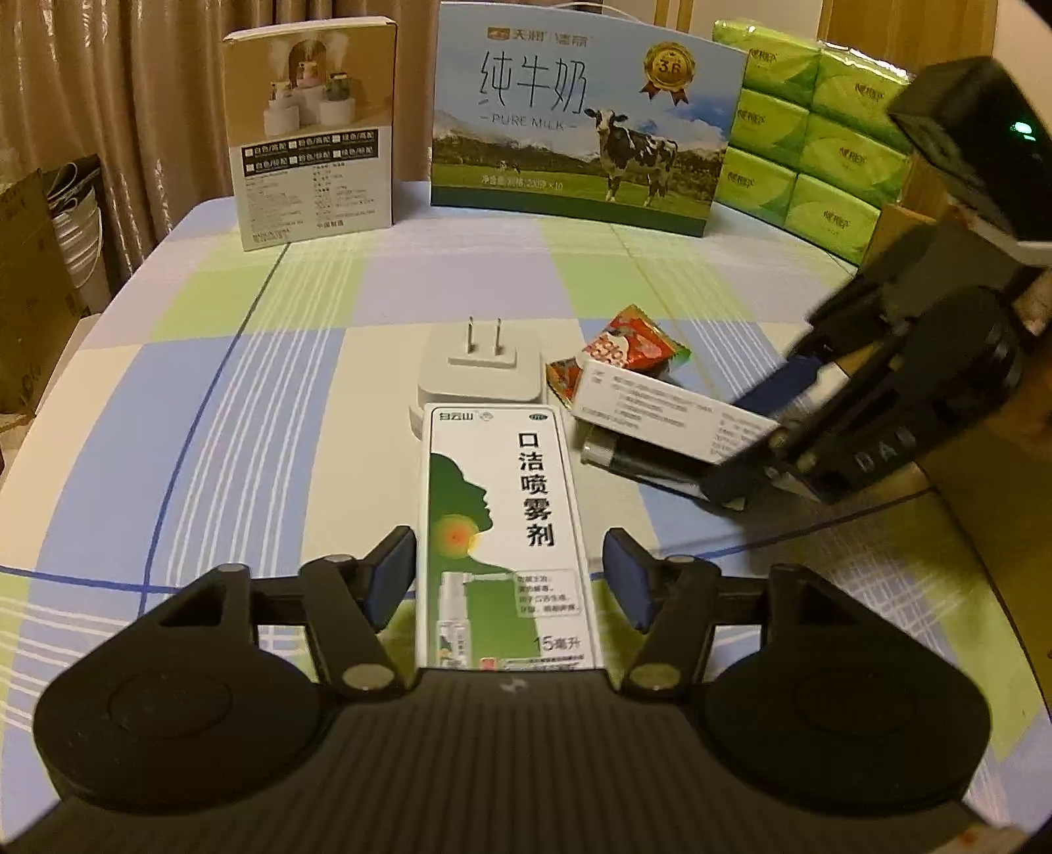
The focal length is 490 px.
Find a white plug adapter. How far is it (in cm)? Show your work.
Pixel: (480, 368)
Edge pixels: (418, 378), (540, 353)
Size in pixels = √((540 - 418)² + (378 - 353)²) = 125 px
Real size ≈ 5.9 cm
Distance = focal length · real size / size in pixels = 490 · 5.9 / 125 = 23.1 cm
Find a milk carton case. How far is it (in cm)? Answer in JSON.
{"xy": [578, 119], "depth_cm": 36.8}
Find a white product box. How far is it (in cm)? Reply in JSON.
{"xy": [312, 125], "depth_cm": 29.9}
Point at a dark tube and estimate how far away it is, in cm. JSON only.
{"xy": [631, 460], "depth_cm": 21.4}
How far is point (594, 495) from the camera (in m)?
0.213
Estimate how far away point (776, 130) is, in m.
0.439
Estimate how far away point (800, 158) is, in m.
0.444
